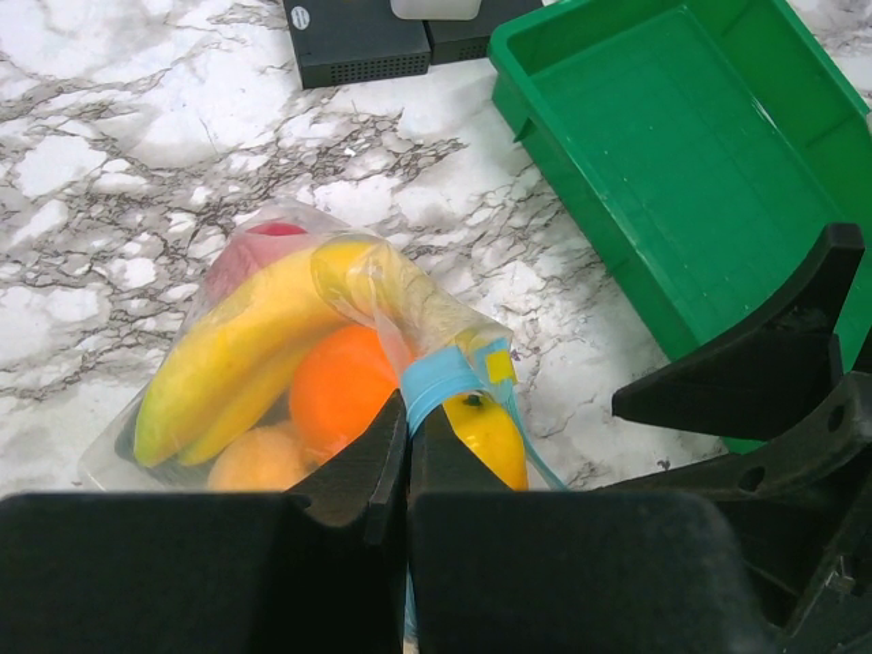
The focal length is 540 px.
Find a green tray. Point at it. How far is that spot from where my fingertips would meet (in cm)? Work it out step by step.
Where the fingertips would meet: pixel (416, 401), depth ≈ 14.9 cm
Green tray: pixel (695, 130), depth ≈ 45.4 cm
Ahead = object depth - fingertip depth = 45.4 - 14.9 = 30.5 cm
Right of the fingertips ≈ 22.6 cm
Down from the fingertips ≈ -19.4 cm
Total distance = √(ahead² + right² + down²) = √(30.5² + 22.6² + (-19.4)²) = 42.6 cm
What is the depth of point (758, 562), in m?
0.171
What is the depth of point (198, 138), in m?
0.388
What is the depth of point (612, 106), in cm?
44.6
